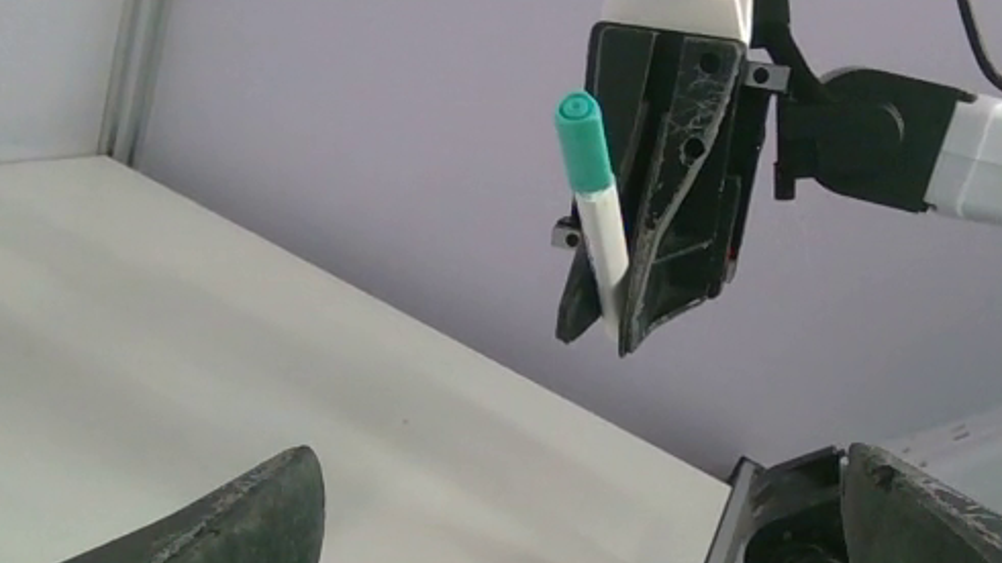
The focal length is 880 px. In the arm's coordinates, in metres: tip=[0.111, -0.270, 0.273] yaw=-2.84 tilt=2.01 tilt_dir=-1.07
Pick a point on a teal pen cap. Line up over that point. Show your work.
Teal pen cap: at (578, 111)
Where the gripper would land: below the image
Error right in the image ≈ -0.020 m
Error up in the image ≈ 0.109 m
Image right, in the arm's axes = (cos(yaw), sin(yaw)) = (cos(-2.84), sin(-2.84)) = (-0.955, -0.297)
Image up, in the arm's axes = (-sin(yaw), cos(yaw)) = (0.297, -0.955)
Move = error right × image right + error up × image up = -0.020 × (-0.955, -0.297) + 0.109 × (0.297, -0.955) = (0.051, -0.098) m
New position = tip + move = (0.111, -0.270) + (0.051, -0.098) = (0.162, -0.368) m
Distance to move = √(0.051² + (-0.098)²) = 0.110 m
Lined up already (within 0.02 m)? 0.110 ≥ 0.02, so no
